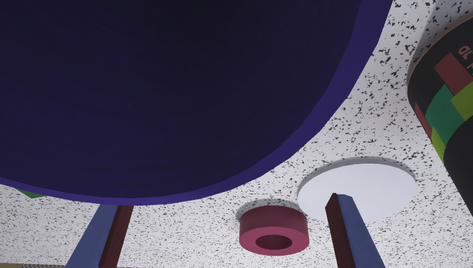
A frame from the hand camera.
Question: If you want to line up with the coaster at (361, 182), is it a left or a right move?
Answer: right

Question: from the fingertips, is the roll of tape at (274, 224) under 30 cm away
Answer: Yes.

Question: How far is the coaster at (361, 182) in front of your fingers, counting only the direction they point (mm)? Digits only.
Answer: 53

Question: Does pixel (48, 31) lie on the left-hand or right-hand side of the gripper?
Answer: left

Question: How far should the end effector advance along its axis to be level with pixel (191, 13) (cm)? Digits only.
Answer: 3.3

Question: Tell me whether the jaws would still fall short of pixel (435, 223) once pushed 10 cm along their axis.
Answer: No.

